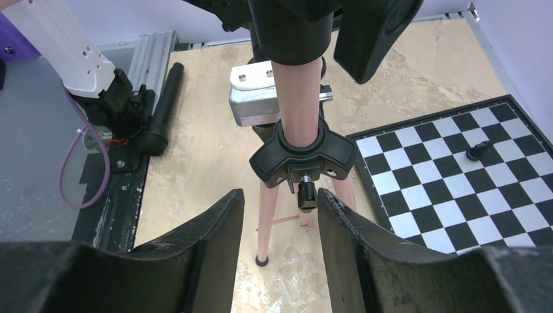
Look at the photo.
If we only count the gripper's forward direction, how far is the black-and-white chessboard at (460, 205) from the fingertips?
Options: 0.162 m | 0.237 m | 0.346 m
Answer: 0.162 m
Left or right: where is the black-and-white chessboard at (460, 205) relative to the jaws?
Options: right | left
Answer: right
